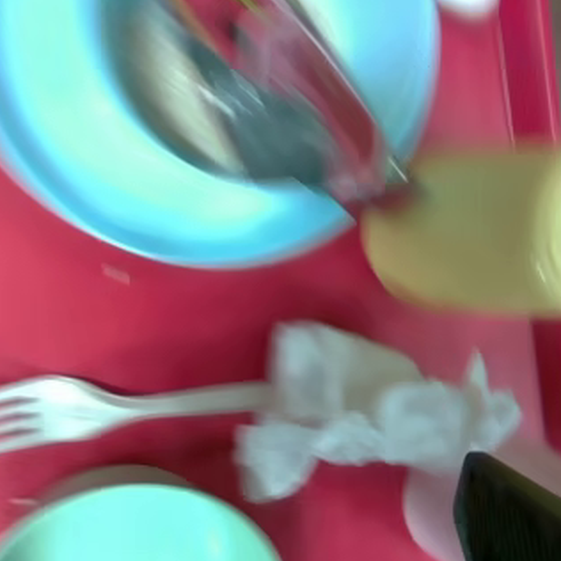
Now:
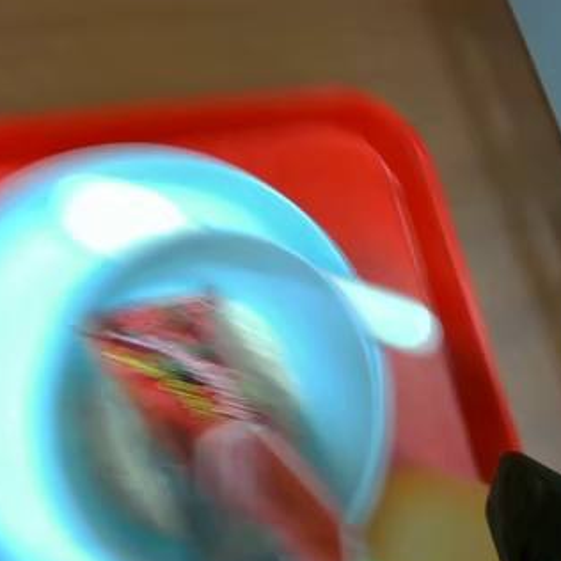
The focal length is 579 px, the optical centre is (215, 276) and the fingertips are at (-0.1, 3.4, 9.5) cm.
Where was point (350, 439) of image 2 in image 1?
[385, 83]
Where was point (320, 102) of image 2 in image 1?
out of view
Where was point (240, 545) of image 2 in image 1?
[279, 118]
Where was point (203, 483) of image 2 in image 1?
[243, 67]
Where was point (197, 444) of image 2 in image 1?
[239, 31]
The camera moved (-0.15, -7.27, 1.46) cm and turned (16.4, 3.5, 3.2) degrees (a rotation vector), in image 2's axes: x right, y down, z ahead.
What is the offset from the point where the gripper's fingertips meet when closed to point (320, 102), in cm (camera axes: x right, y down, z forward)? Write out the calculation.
Same point in image 1: out of view, so can't triangulate
Depth: about 27.2 cm
Right of the camera = (x - centre x) * depth / focal length = (320 - 215) * 27.2 / 579 = 4.9 cm
Down from the camera = (y - centre y) * depth / focal length = (102 - 276) * 27.2 / 579 = -8.2 cm
From the fingertips = (right, down, depth) - fingertips = (4.9, -8.2, 27.2) - (-0.1, 3.4, 9.5) = (5.0, -11.6, 17.7) cm
Would closing now pinch that exact spot? no
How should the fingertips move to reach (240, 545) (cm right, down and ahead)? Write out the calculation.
Same point in image 1: (279, 118)
Lens distortion: small
With the camera's turn undone = (279, 118) rotated by (-16.4, -3.5, -3.2) degrees = (238, 286)
Disparity in y = 286 - 545 = -259 px
Pixels from centre = 286 - 276 = 10 px
Depth = (focal length * move down - pixels from centre * move ahead) / disparity = (579 * (-7.27) - 10 * 1.46) / (-259) = (-4209.33 - 14.6) / (-259) = -4223.93 / (-259) = 16.3 cm
Right of the camera = (x - centre x) * depth / focal length = (240 - 215) * 16.3 / 579 = 0.7 cm
Down from the camera = (y - centre y) * depth / focal length = (545 - 276) * 16.3 / 579 = 7.6 cm
From the fingertips = (right, down, depth) - fingertips = (0.7, 7.6, 16.3) - (-0.1, 3.4, 9.5) = (0.8, 4.2, 6.8) cm
Would closing now pinch that exact spot? no
